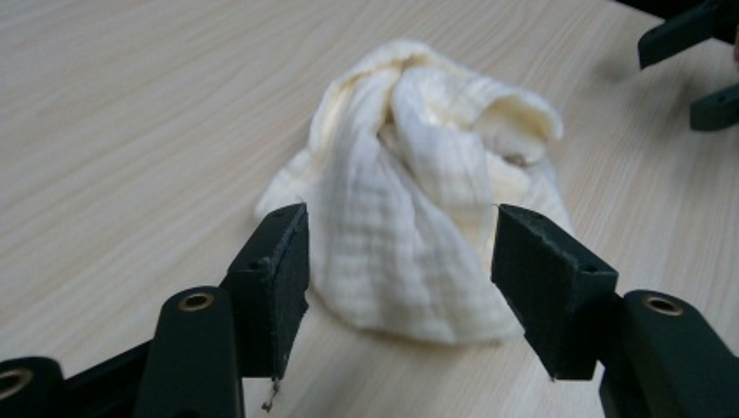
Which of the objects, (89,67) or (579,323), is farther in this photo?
(89,67)

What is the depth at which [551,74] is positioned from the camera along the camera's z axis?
277 millimetres

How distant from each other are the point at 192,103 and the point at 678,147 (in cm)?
30.9

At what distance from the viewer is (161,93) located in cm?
22.9

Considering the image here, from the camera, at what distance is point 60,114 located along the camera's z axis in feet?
0.697

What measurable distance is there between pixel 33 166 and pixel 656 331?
0.838 feet

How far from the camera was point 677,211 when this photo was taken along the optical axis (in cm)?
21.2

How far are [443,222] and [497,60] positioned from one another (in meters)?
0.186

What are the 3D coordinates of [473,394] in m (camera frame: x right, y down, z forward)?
(0.041, 0.073, 0.148)

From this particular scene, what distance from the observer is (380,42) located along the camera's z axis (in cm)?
28.1

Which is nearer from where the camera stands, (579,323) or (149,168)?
(579,323)

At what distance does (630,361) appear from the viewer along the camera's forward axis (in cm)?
6.1

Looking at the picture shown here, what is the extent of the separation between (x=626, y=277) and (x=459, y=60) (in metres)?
0.181

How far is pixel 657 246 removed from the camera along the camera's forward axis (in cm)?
19.7

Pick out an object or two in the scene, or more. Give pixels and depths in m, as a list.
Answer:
- cloth (422,190): 0.156 m

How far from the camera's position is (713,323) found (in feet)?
0.574

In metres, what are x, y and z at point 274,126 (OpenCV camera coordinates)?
(-0.056, -0.049, 0.221)

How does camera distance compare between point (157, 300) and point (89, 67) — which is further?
point (89, 67)
